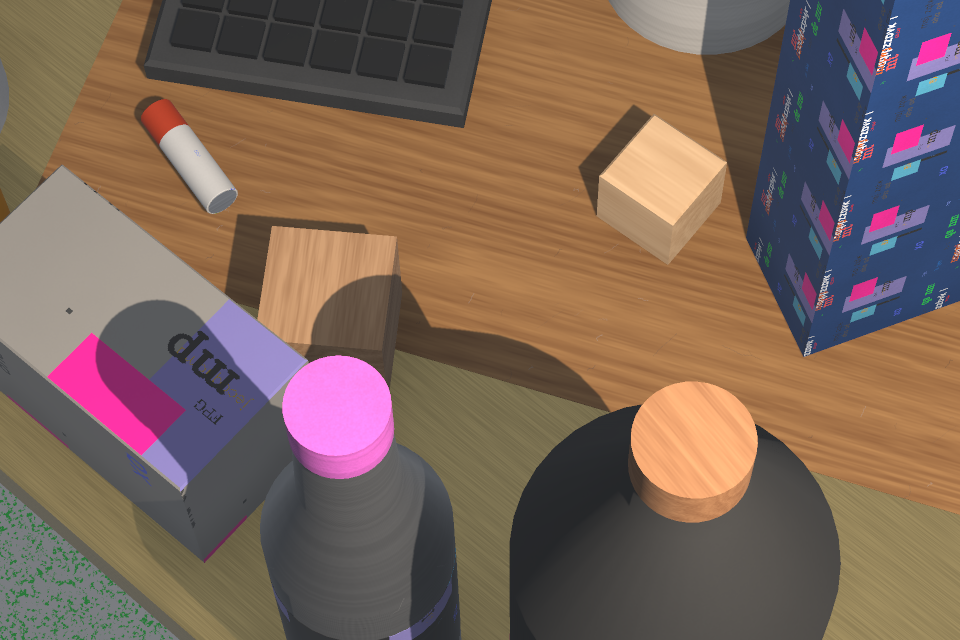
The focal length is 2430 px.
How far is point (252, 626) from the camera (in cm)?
88.2
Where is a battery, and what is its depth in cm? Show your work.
Position in the image: (189, 156)
Endpoints: (151, 104), (226, 207)
Apparent span = sqrt((226 - 151)^2 + (207 - 104)^2) = 127 px
Physical span: about 5.2 cm
Distance from the camera = focal length * physical span / apparent span = 2430 * 5.2 / 127 = 99.5 cm
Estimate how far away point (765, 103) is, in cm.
97.3
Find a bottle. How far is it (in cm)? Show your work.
Position in the image: (357, 518)
Endpoints: (263, 506), (447, 494)
Apparent span = sqrt((447 - 263)^2 + (506 - 494)^2) = 184 px
Physical span: about 5.6 cm
Distance from the camera = focal length * physical span / apparent span = 2430 * 5.6 / 184 = 74.0 cm
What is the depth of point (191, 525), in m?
0.86
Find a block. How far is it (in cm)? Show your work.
Position in the image: (660, 188)
Endpoints: (627, 236), (693, 140)
Apparent span = sqrt((693 - 627)^2 + (236 - 140)^2) = 116 px
Physical span: about 4.6 cm
Distance from the camera = focal length * physical span / apparent span = 2430 * 4.6 / 116 = 96.4 cm
